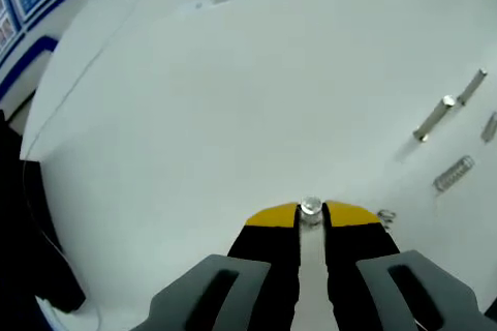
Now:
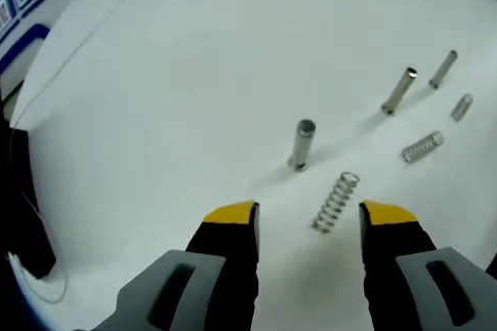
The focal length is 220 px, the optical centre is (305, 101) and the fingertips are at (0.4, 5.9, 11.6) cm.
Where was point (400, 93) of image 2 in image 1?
[434, 121]
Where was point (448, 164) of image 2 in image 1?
[477, 189]
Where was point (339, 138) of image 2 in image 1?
[372, 170]
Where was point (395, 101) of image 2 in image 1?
[428, 128]
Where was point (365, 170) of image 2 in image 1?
[399, 204]
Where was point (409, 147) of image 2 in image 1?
[441, 175]
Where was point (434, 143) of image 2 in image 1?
[464, 168]
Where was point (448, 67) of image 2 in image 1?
[477, 86]
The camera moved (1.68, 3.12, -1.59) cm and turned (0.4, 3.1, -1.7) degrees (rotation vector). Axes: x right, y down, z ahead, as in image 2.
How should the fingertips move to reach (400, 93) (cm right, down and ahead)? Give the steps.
Match in image 1: (434, 121)
Lens distortion: too large to triangulate
Depth: about 19.7 cm
Right of the camera: about 9.1 cm
Down from the camera: about -0.7 cm
From the fingertips = (right, down, depth) - fingertips = (9.1, -0.7, 19.7) - (0.4, 5.9, 11.6) = (8.7, -6.6, 8.1) cm
Would closing now pinch that exact spot? no
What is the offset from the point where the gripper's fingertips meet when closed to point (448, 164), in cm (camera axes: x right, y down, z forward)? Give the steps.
Match in image 1: (477, 189)
Lens distortion: too large to triangulate
Depth: about 19.1 cm
Right of the camera: about 15.4 cm
Down from the camera: about 6.8 cm
From the fingertips = (right, down, depth) - fingertips = (15.4, 6.8, 19.1) - (0.4, 5.9, 11.6) = (15.0, 0.9, 7.5) cm
Would closing now pinch that exact spot? no
